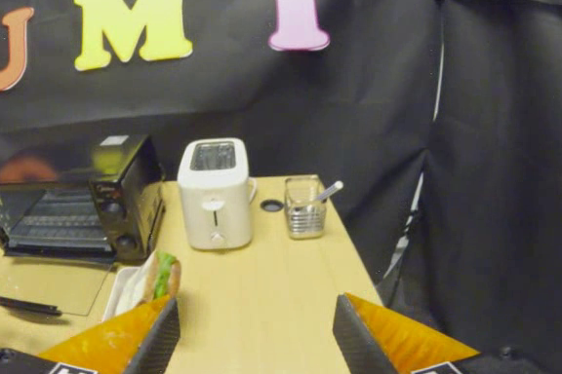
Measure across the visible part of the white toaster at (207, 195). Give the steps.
True size ≈ 13.3 cm
Edge pixels: (180, 200), (254, 188)
Apparent size = √((254 − 180)² + (200 − 188)²) = 75 px
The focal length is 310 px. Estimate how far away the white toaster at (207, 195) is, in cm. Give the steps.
Distance = focal length × true size ÷ apparent size = 310 × 13.3 ÷ 75 = 55.0 cm
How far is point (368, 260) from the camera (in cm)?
112.8
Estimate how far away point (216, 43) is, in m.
0.78
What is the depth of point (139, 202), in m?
0.53
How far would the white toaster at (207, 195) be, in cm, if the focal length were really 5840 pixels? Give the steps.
Distance = focal length × true size ÷ apparent size = 5840 × 13.3 ÷ 75 = 1035.6 cm
